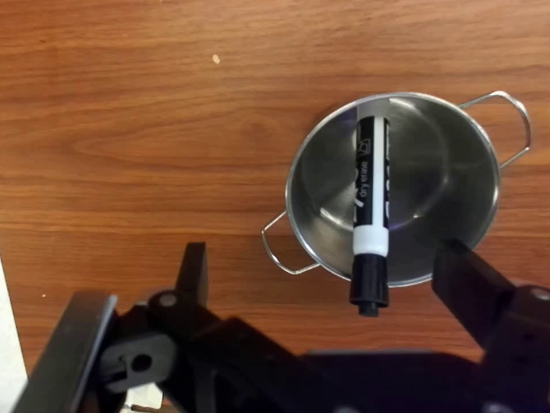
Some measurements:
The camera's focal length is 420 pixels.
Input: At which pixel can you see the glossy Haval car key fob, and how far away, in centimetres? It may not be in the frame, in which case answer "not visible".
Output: not visible
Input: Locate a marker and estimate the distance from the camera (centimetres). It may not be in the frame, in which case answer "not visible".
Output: [370, 189], 22.5cm
